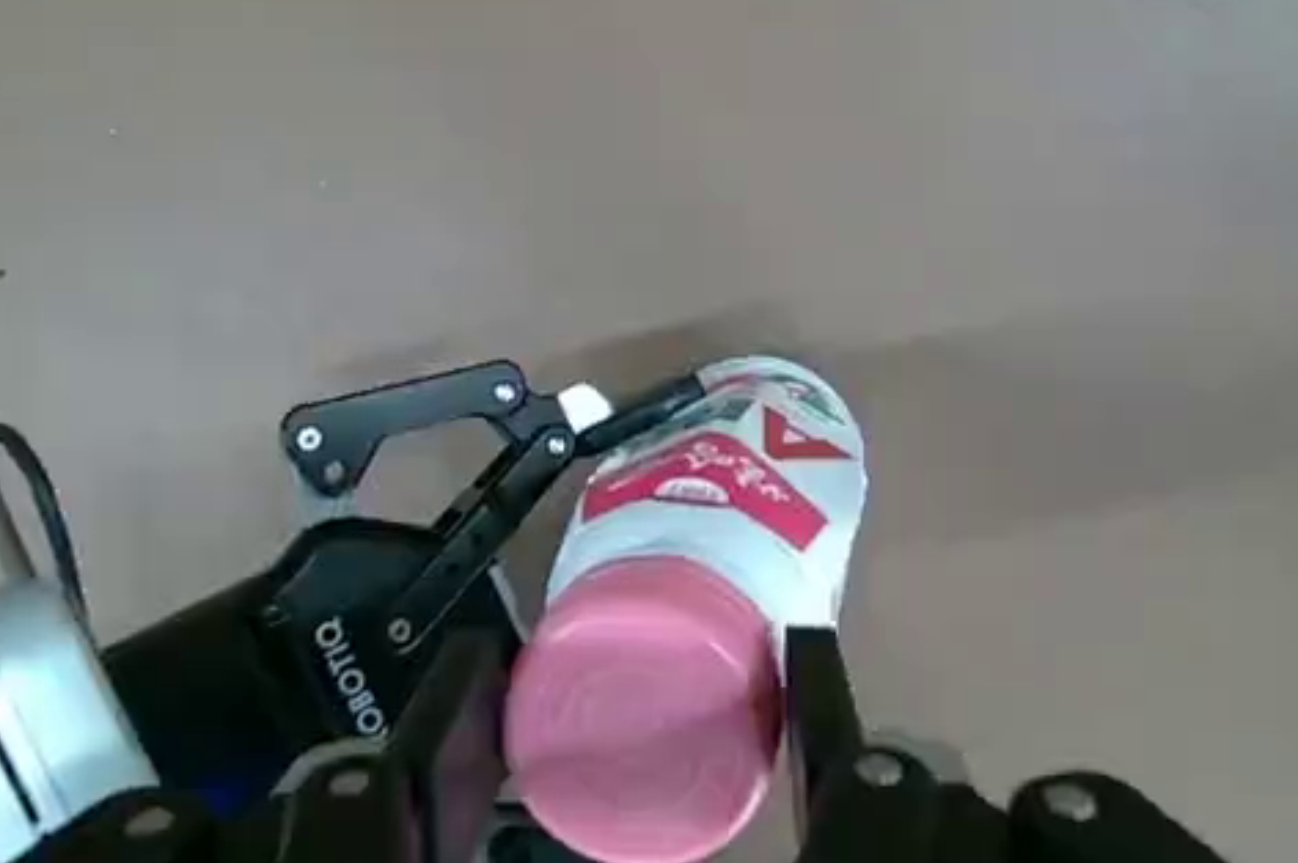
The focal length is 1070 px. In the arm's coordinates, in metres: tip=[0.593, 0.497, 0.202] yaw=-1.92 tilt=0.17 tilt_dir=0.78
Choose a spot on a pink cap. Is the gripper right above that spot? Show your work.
Pink cap: at (644, 713)
Spot straight below the gripper: (649, 668)
Error right in the image ~ 0.002 m
Error up in the image ~ 0.000 m
Image right, in the arm's axes = (cos(yaw), sin(yaw)) = (cos(-1.92), sin(-1.92)) = (-0.342, -0.940)
Image up, in the arm's axes = (-sin(yaw), cos(yaw)) = (0.940, -0.342)
Move = error right * image right + error up * image up = 0.002 * (-0.342, -0.940) + 0.000 * (0.940, -0.342) = (-0.001, -0.002) m
Goal = tip + move = (0.593, 0.497) + (-0.001, -0.002) = (0.592, 0.495) m
Distance to move = sqrt((-0.001)**2 + (-0.002)**2) = 0.002 m
Lined up (within 0.02 m)? 0.002 < 0.02, so yes
